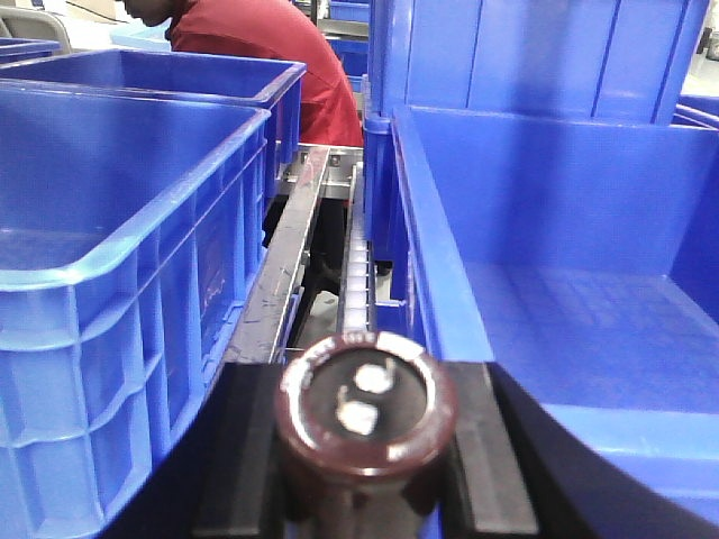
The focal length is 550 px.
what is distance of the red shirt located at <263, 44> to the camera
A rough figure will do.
The depth is 120 cm.

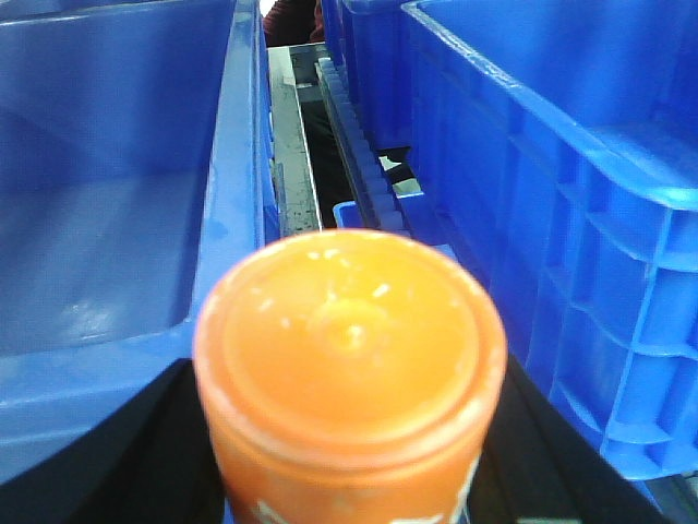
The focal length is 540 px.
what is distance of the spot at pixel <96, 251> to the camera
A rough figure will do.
The depth is 47 cm.

